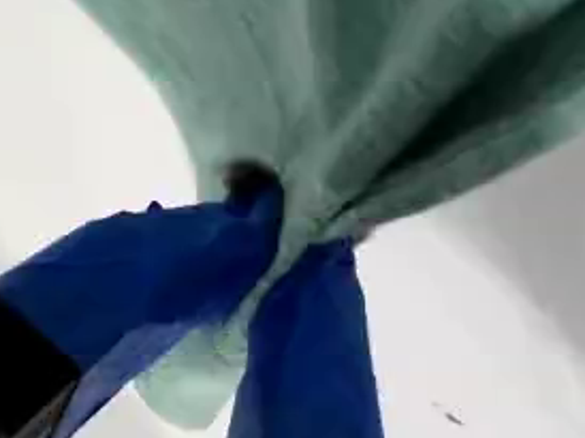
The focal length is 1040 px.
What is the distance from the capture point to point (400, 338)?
213 millimetres

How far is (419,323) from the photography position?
209 millimetres

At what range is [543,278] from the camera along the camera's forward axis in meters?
0.192

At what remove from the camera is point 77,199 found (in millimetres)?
221

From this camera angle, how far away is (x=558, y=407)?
8.20 inches

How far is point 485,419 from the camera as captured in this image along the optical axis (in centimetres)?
21.7

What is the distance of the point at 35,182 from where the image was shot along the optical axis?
0.223 meters

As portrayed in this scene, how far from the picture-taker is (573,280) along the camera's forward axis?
19.0 cm

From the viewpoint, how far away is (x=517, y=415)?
214 mm

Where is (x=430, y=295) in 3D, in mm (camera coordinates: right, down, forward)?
(27, 15, 203)
